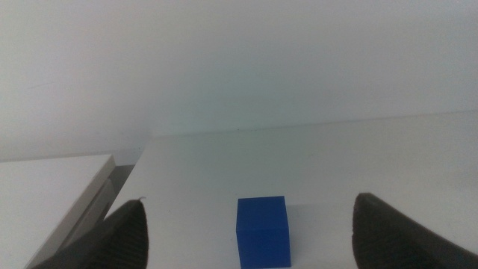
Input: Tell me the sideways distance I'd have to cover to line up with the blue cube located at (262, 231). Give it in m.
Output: Right 0.018 m.
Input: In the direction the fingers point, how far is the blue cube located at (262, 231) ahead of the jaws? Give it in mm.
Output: 158 mm.
